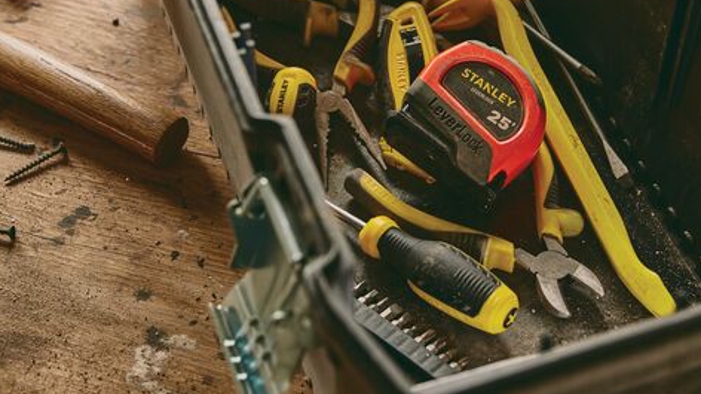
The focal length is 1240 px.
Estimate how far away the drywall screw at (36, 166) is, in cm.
109.8
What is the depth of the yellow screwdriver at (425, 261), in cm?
97.3
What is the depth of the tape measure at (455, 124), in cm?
105.3
